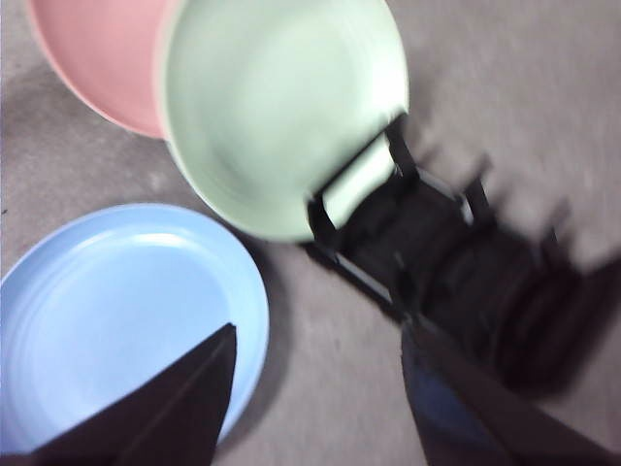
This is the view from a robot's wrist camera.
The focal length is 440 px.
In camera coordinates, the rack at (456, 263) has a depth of 321 mm.
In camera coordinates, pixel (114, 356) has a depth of 303 mm.
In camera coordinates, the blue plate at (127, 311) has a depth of 317 mm.
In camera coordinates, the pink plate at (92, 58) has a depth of 326 mm.
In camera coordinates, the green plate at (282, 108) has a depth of 314 mm.
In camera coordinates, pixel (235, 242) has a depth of 318 mm.
